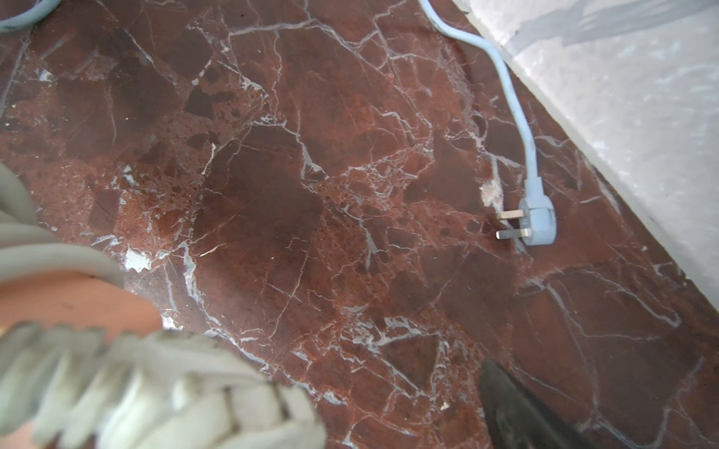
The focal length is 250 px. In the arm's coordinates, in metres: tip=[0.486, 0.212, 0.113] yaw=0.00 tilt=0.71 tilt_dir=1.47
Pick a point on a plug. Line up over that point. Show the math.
Plug: pixel (535, 212)
Going straight down, the gripper lands at: (341, 331)
Offset right in the picture ≈ 0.144 m
Offset up in the picture ≈ 0.082 m
Picture right, in the arm's axes = (cos(yaw), sin(yaw)) = (cos(0.00), sin(0.00)) = (1.000, 0.000)
Picture up, in the arm's axes = (-sin(yaw), cos(yaw)) = (0.000, 1.000)
Move = offset right × picture right + offset up × picture up = 0.144 × (1.000, 0.000) + 0.082 × (0.000, 1.000) = (0.144, 0.082) m
Goal = tip + move = (0.486, 0.212) + (0.144, 0.082) = (0.630, 0.294) m
Distance to move = √(0.144² + 0.082²) = 0.166 m
Lined up already (within 0.02 m)? 0.166 ≥ 0.02, so no
